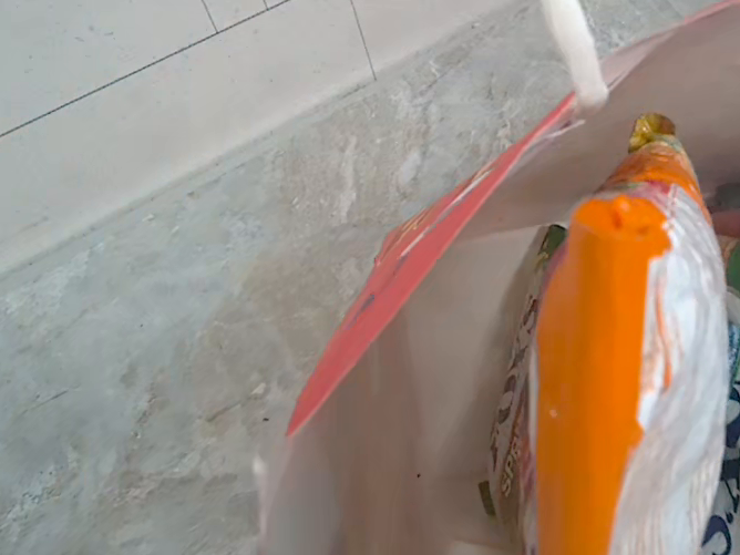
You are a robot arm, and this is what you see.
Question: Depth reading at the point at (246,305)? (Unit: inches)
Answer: 18.4 in.

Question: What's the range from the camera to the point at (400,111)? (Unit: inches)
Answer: 20.9 in.

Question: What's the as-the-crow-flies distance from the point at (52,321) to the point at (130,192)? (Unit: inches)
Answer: 3.8 in.

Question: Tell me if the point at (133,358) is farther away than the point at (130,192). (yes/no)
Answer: No.

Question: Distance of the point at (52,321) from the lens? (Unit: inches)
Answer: 19.6 in.

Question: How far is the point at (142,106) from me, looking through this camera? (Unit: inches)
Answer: 21.9 in.

